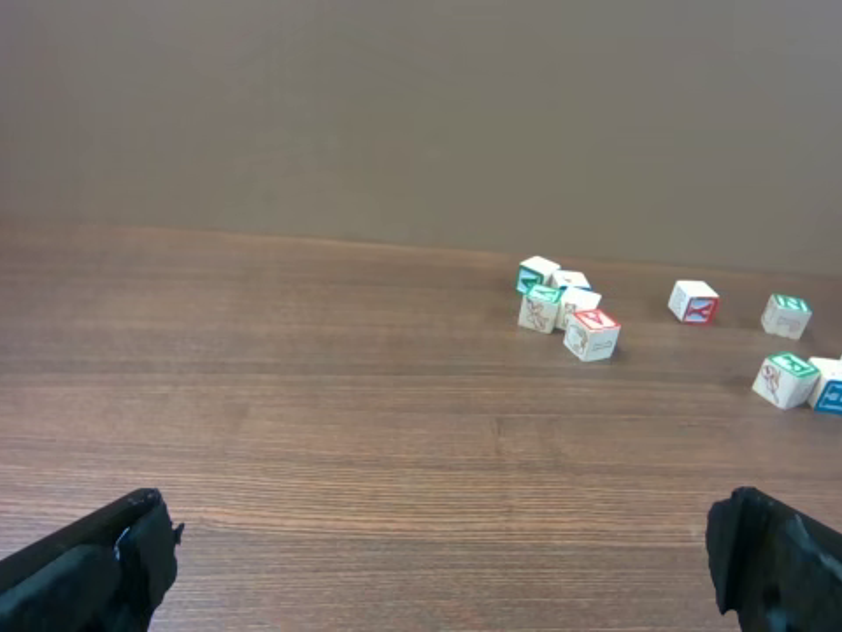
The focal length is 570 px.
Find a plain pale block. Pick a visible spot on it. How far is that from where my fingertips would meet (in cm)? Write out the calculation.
Where the fingertips would meet: pixel (446, 519), depth ~ 9.5 cm
Plain pale block: pixel (786, 380), depth ~ 41.8 cm
Ahead = object depth - fingertip depth = 41.8 - 9.5 = 32.3 cm
Right of the fingertips ~ 24.8 cm
Down from the fingertips ~ 1.2 cm
Straight-line distance = sqrt(ahead**2 + right**2 + down**2) = sqrt(32.3**2 + 24.8**2 + 1.2**2) = 40.7 cm
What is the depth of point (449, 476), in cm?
33.2
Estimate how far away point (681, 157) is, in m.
0.59
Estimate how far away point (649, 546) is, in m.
0.30
